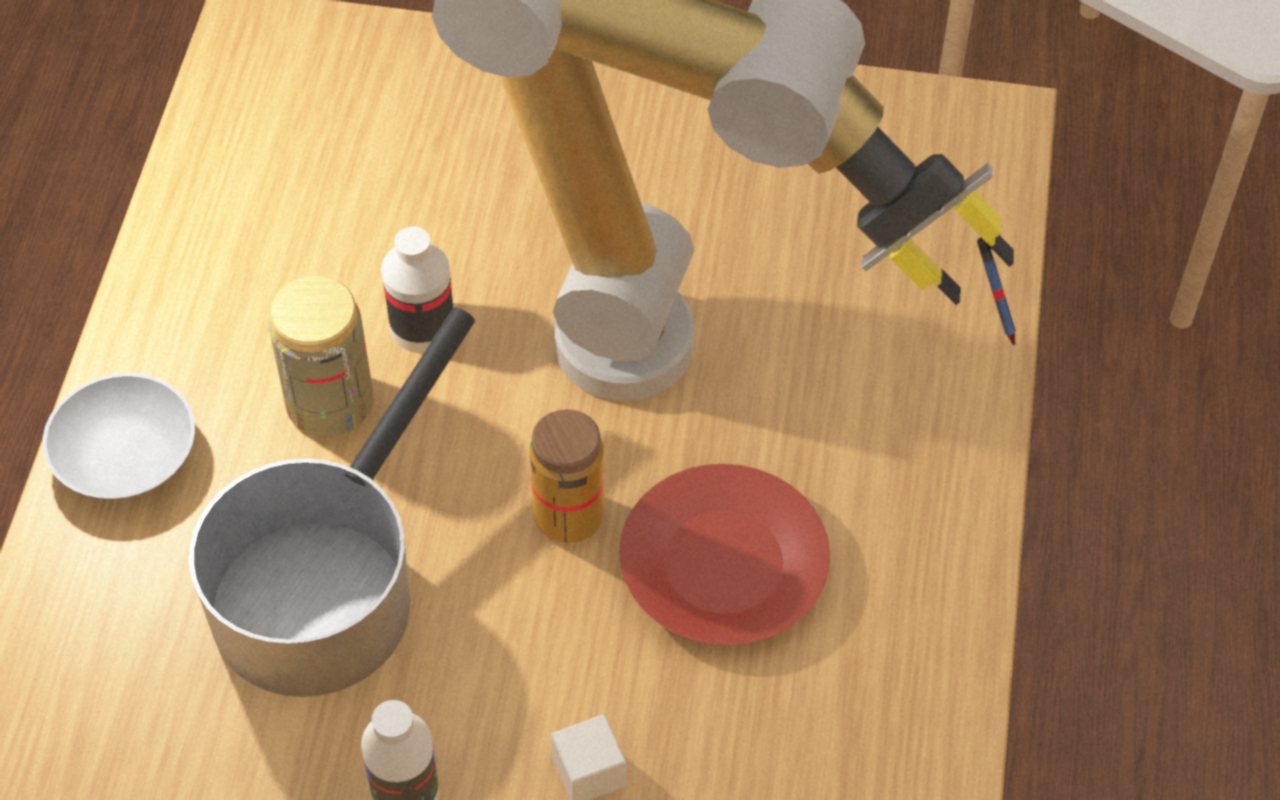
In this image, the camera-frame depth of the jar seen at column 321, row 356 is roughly 190 centimeters.
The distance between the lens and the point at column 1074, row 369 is 285 centimeters.
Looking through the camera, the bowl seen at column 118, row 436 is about 199 centimeters away.
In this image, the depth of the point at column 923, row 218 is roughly 178 centimeters.
